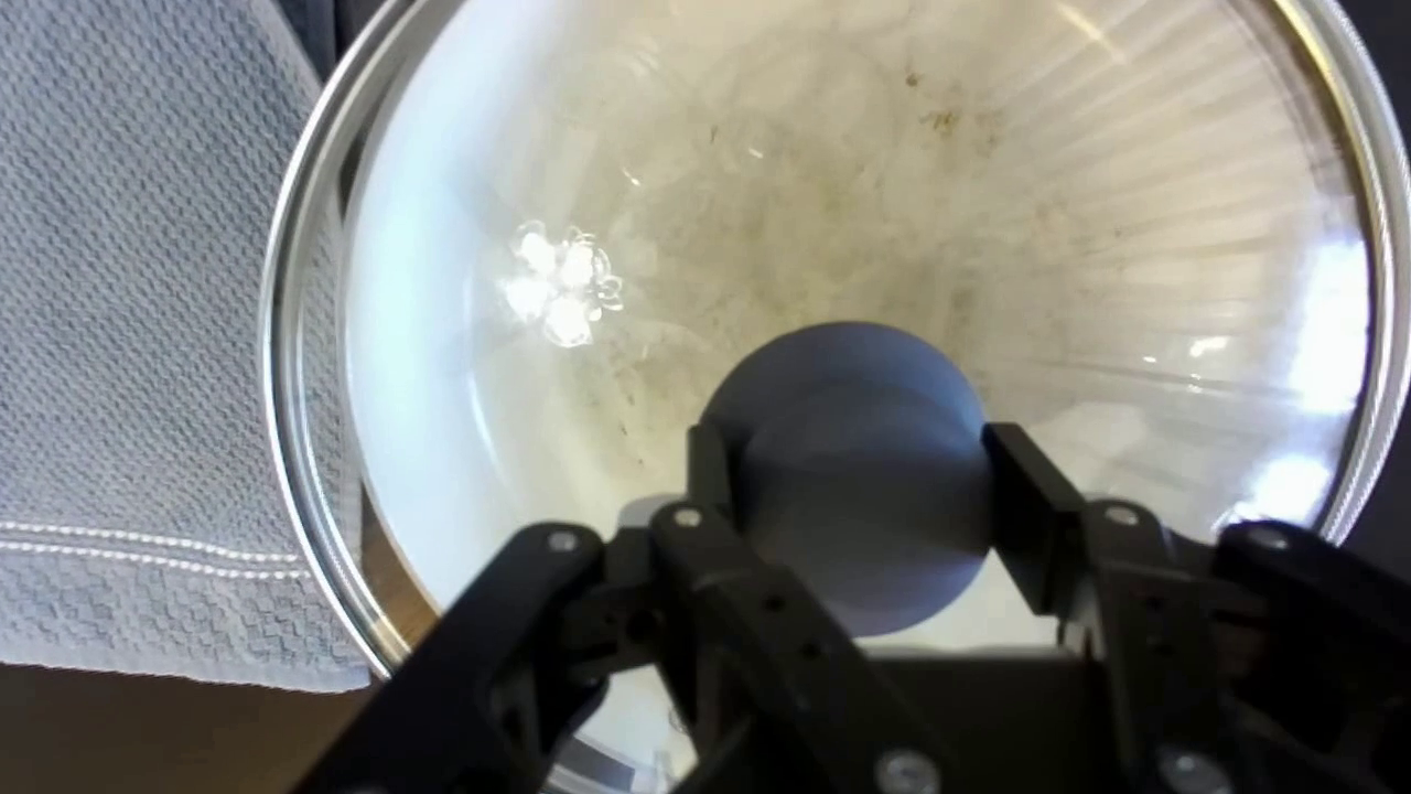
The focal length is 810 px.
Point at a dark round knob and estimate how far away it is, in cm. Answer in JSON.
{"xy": [866, 518], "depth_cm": 14.6}
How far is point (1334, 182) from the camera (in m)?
0.185
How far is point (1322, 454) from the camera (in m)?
0.201
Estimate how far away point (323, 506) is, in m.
0.203
